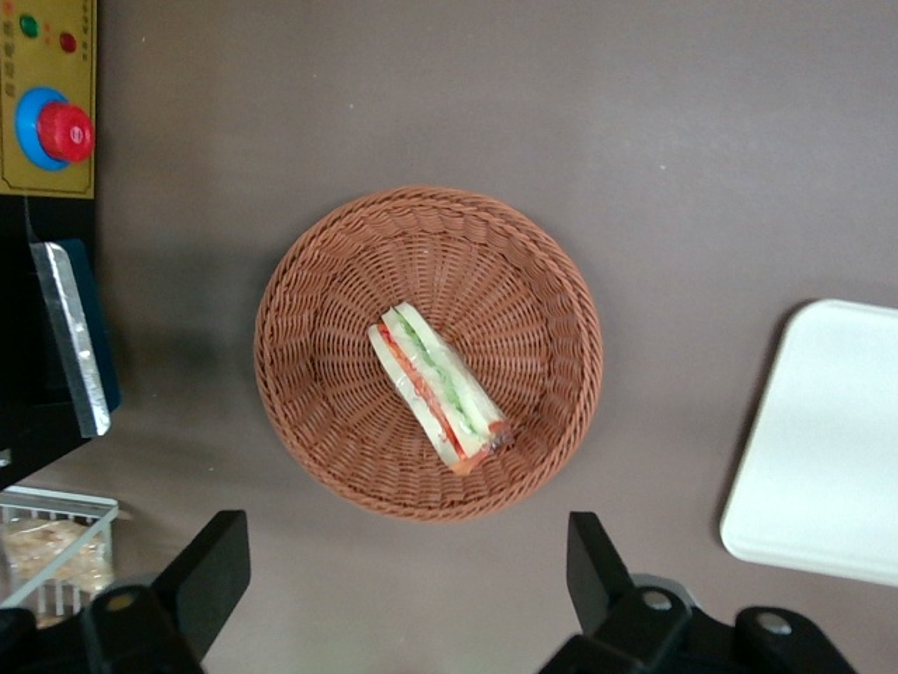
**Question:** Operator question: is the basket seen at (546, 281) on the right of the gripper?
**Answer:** yes

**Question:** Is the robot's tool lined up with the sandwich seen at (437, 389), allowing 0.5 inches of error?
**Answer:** no

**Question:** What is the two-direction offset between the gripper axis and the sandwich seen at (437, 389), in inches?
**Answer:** 0.1 inches to the right; 1.0 inches down

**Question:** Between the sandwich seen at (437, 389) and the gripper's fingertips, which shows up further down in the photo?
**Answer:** the gripper's fingertips

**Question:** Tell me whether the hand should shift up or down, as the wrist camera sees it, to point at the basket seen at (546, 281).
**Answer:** up

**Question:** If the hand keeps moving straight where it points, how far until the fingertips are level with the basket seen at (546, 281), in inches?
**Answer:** 11.8 inches

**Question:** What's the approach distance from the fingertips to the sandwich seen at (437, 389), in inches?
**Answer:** 10.1 inches

